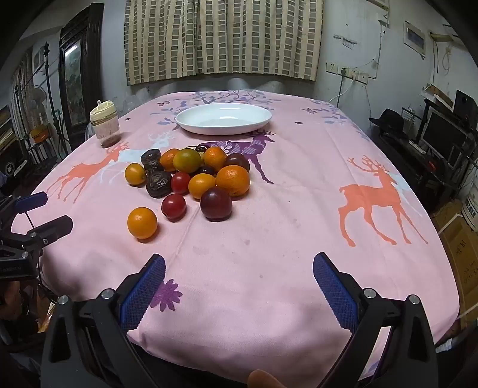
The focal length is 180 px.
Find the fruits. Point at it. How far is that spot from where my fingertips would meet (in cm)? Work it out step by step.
Where the fingertips would meet: pixel (241, 254), depth ≈ 12.9 cm
Fruits: pixel (193, 181), depth ≈ 23.9 cm
Forward = object depth − fingertip depth = 23.9 − 12.9 = 11.0 cm
Right of the fingertips ≈ -6.3 cm
Down from the fingertips ≈ -6.6 cm
Distance = √(forward² + right² + down²) = √(11.0² + (-6.3)² + (-6.6)²) = 14.3 cm
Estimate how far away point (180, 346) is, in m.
0.104
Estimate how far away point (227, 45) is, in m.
0.845
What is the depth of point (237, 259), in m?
0.177
